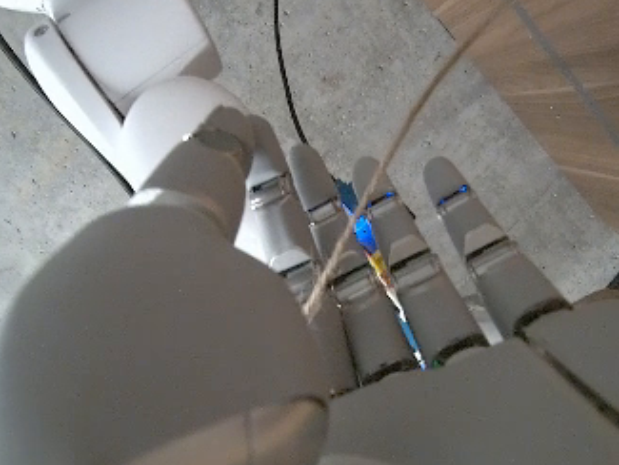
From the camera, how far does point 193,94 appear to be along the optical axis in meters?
0.216

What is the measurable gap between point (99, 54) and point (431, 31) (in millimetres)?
642

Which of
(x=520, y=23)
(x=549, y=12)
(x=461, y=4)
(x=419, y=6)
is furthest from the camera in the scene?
(x=419, y=6)

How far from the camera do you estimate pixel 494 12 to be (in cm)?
56.8

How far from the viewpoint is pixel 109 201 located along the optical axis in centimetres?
78.7

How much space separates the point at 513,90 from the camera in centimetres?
69.3

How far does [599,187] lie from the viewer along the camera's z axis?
700 mm

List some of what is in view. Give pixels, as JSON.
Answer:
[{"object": "twine", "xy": [404, 132]}]

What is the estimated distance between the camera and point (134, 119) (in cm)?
21.5

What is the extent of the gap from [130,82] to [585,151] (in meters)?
0.669

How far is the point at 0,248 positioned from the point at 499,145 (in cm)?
91.9

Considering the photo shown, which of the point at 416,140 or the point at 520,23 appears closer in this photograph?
the point at 520,23

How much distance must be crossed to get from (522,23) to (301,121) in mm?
364

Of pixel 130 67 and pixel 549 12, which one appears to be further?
pixel 549 12

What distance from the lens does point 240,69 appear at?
74.4cm

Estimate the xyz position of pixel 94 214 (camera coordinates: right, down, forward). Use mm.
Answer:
(-380, -26, 793)

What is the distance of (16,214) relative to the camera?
790 millimetres

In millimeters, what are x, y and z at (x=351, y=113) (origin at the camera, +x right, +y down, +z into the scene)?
(77, -189, 759)
